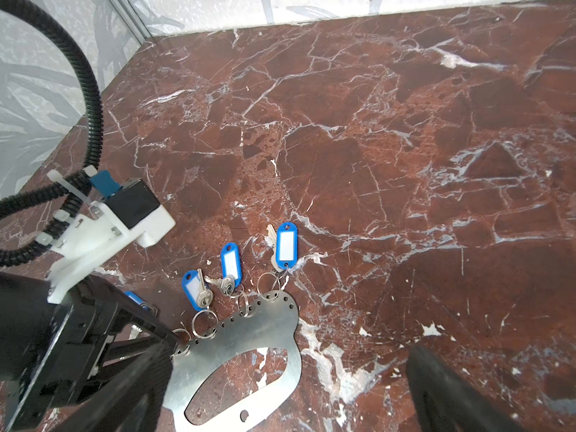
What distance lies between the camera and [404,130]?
0.899 feet

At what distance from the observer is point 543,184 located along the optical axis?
0.693 feet

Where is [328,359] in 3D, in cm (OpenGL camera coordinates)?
(3.3, -11.0, -19.9)

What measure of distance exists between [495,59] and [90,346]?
45.6 cm

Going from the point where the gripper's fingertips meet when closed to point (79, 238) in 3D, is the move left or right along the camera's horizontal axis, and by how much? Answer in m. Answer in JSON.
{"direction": "left", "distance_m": 0.138}

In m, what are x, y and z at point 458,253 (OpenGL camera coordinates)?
(0.143, -0.030, -0.206)

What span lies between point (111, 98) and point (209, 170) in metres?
0.37

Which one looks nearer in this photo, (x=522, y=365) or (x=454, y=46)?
(x=522, y=365)

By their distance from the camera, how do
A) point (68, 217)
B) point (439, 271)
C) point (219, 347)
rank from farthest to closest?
point (219, 347), point (439, 271), point (68, 217)

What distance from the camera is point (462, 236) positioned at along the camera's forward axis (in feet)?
0.69

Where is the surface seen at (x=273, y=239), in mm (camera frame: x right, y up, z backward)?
(-16, -24, -260)

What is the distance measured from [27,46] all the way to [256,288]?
674 millimetres

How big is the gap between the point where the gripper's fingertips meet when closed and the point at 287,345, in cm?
13.0

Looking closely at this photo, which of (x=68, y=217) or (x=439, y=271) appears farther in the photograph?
(x=439, y=271)

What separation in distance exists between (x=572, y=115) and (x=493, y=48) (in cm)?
11.4

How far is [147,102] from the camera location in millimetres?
468

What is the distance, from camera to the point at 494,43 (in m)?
0.29

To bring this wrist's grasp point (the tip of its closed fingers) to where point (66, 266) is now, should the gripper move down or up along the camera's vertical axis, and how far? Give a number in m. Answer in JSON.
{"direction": "up", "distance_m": 0.019}

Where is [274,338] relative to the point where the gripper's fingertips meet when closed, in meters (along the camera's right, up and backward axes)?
(-0.010, -0.052, -0.123)

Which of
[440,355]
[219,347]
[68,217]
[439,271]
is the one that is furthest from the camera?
[219,347]

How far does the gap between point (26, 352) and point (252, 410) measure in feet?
0.51

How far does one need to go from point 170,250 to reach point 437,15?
0.46 metres

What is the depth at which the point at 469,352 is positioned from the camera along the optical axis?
6.95 inches

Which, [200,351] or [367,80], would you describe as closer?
[200,351]

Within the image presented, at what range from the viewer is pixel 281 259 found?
0.801 ft

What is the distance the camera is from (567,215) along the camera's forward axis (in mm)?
197

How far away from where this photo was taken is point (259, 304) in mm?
235
